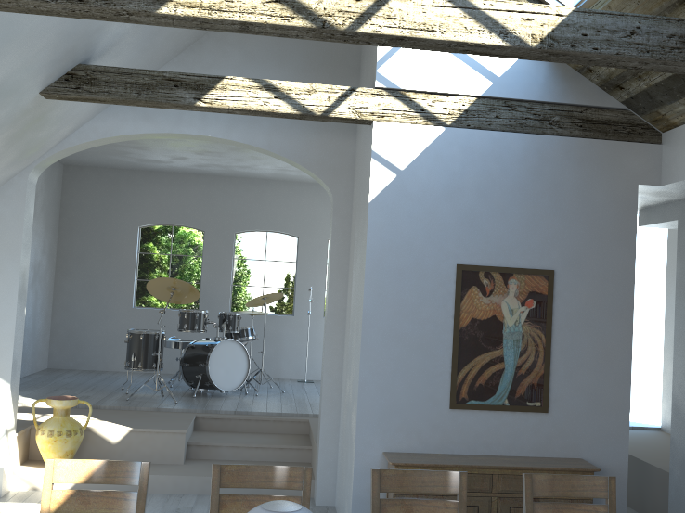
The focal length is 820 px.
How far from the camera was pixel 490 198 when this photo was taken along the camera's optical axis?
602 cm

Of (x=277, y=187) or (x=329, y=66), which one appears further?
(x=277, y=187)

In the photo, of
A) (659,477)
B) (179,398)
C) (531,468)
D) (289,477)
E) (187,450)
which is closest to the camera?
(289,477)

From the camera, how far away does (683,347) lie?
673 centimetres

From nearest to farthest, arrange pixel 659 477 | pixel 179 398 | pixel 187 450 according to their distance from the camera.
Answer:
pixel 659 477, pixel 187 450, pixel 179 398

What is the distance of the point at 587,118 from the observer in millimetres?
6132

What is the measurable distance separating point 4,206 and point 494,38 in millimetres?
4658

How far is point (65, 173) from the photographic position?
39.6 ft

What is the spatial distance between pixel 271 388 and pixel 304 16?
25.1 feet

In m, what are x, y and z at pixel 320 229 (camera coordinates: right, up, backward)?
(-0.32, 0.41, -12.36)

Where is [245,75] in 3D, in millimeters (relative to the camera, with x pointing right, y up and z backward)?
(-843, 1577, -7179)

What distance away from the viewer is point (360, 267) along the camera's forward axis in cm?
623

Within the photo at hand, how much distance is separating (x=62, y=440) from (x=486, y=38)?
5189mm

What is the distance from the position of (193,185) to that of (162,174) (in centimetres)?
47

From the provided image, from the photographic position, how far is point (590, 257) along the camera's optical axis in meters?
6.07

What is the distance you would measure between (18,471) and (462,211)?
4386 mm

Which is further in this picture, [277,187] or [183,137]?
[277,187]

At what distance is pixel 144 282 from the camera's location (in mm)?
12215

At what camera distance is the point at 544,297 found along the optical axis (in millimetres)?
6026

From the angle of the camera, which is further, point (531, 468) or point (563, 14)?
point (531, 468)

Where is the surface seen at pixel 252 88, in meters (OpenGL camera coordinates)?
(-0.64, 1.21, -5.93)

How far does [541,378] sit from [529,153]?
166cm

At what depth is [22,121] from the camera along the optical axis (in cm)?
606
